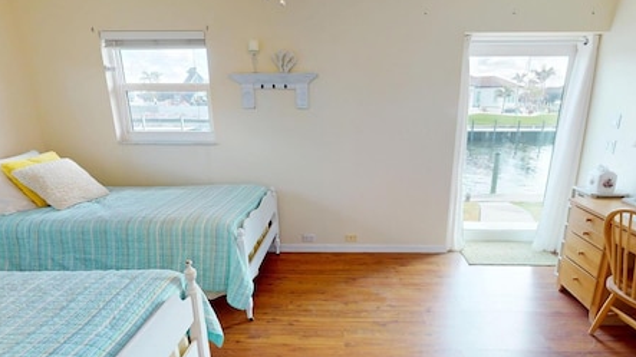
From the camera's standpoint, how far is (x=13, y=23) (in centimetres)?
304

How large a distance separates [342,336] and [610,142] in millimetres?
2500

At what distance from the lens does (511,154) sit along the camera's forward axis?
10.4ft

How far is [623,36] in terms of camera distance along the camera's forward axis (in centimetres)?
244

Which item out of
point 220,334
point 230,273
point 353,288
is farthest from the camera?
point 353,288

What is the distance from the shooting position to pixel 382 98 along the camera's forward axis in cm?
291

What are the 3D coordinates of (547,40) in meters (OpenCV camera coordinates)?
(1.97, -1.16, 2.85)

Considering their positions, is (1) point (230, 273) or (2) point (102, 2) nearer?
(1) point (230, 273)

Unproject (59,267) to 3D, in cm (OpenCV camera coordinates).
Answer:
(-159, 56, 224)

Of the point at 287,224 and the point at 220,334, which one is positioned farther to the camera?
the point at 287,224

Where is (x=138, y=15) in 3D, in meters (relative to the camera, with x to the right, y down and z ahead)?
(-1.43, -1.31, 2.95)

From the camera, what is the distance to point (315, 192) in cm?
317

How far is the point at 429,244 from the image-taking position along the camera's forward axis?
125 inches

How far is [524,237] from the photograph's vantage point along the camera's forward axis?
3.28 m

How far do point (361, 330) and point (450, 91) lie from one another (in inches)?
79.6

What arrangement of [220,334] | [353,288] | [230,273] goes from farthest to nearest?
[353,288] → [230,273] → [220,334]

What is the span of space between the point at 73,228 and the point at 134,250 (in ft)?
1.28

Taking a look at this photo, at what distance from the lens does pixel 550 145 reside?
3.08 m

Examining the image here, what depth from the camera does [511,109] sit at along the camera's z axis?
3045 millimetres

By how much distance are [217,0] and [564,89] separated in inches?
120

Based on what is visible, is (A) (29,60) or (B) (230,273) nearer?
(B) (230,273)

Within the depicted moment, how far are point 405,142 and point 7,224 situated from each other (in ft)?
9.38

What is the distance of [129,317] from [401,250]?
243cm
